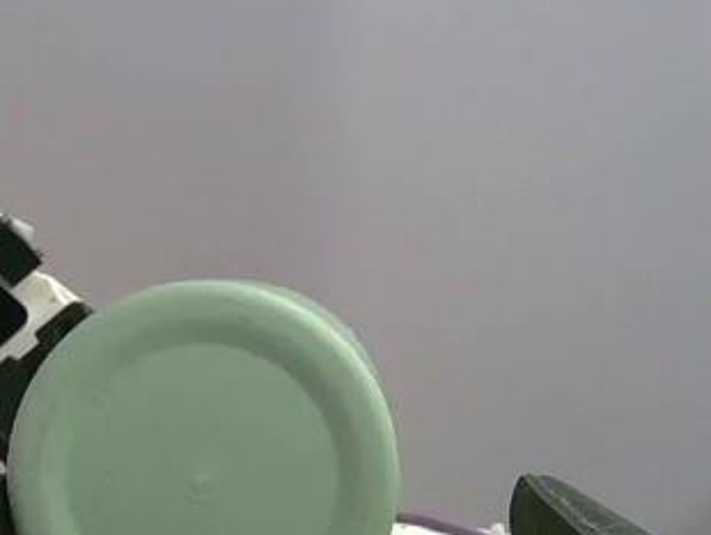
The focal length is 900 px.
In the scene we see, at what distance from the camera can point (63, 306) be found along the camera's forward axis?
1.136 ft

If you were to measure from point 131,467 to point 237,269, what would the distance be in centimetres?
65.5

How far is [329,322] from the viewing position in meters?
0.14

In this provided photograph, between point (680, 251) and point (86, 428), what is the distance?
2.534ft

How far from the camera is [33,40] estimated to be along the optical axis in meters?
0.73

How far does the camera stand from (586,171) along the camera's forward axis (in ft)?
2.64

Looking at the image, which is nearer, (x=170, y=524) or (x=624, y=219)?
(x=170, y=524)

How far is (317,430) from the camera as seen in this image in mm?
137

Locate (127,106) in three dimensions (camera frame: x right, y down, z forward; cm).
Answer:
(-18.8, -13.0, 74.8)

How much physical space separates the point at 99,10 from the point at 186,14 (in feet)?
0.23

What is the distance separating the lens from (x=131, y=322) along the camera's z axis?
5.36 inches

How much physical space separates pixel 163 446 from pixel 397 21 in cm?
66.7

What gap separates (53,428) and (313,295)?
0.66m

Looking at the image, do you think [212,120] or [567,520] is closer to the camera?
[567,520]

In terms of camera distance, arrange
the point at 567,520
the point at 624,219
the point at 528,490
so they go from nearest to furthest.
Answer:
the point at 567,520
the point at 528,490
the point at 624,219

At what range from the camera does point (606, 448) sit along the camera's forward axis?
86.5 centimetres

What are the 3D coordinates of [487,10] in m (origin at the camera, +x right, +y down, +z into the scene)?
(0.105, -0.205, 0.766)

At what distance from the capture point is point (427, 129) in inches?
30.72

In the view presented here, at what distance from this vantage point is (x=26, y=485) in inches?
5.24

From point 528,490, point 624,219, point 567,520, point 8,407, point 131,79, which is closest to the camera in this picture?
point 567,520

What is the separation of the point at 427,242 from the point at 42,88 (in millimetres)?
346

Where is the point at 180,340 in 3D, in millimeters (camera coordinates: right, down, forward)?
(-27, 11, 137)

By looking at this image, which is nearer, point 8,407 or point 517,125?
point 8,407
